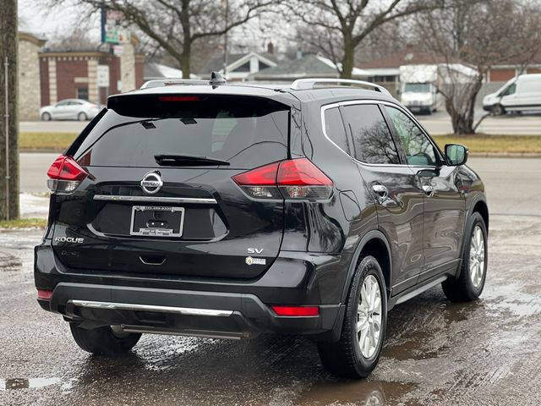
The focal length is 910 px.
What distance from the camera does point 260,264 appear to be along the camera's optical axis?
473cm

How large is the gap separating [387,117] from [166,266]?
2129 millimetres

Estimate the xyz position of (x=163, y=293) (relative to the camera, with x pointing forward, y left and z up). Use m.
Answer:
(4.80, 0.56, -0.48)

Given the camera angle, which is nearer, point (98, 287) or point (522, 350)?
point (98, 287)

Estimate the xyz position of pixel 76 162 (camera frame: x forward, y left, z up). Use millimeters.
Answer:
(5219, 1107, 229)

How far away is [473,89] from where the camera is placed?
2995 cm

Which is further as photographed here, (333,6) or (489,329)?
(333,6)

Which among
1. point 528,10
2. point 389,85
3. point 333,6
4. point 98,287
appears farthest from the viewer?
point 389,85

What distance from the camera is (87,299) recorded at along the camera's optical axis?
496 cm

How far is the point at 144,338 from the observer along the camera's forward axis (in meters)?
6.37

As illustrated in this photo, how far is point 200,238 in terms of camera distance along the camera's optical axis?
4816 mm

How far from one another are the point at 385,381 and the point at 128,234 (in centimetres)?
170

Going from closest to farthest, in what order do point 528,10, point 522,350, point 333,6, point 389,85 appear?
point 522,350 → point 333,6 → point 528,10 → point 389,85

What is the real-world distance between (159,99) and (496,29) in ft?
95.5

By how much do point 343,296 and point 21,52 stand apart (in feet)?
207

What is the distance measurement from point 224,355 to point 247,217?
57.6 inches

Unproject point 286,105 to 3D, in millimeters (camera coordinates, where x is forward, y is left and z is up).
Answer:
(5023, -86, 536)

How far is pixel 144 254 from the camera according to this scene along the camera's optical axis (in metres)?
4.90

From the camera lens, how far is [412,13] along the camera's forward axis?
33156 mm

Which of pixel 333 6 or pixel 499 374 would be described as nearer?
pixel 499 374

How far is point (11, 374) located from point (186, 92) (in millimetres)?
2013

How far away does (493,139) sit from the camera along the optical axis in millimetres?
28859

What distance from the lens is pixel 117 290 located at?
4.90m
